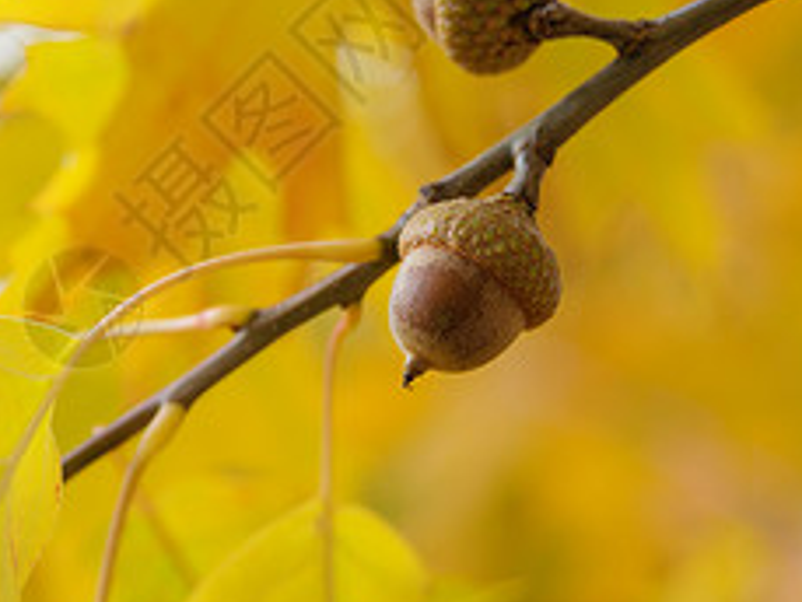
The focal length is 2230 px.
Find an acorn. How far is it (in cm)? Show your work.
Location: (471, 281)
Edge pixels: (404, 383), (523, 204)
Apparent size = sqrt((523 - 404)^2 + (383 - 204)^2) = 215 px
Real size ≈ 1.9 cm
Distance = focal length * real size / apparent size = 2230 * 1.9 / 215 = 19.7 cm
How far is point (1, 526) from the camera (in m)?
0.194
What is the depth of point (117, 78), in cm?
26.4
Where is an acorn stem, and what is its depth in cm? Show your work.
Location: (590, 26)
Edge pixels: (527, 19), (649, 33)
Apparent size = sqrt((649 - 527)^2 + (33 - 19)^2) = 123 px
Real size ≈ 1.2 cm
Distance = focal length * real size / apparent size = 2230 * 1.2 / 123 = 21.8 cm
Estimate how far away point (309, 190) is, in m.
0.263
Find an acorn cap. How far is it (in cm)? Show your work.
Location: (495, 246)
Edge pixels: (425, 208), (558, 288)
Apparent size = sqrt((558 - 425)^2 + (288 - 208)^2) = 155 px
Real size ≈ 1.4 cm
Distance = focal length * real size / apparent size = 2230 * 1.4 / 155 = 20.1 cm
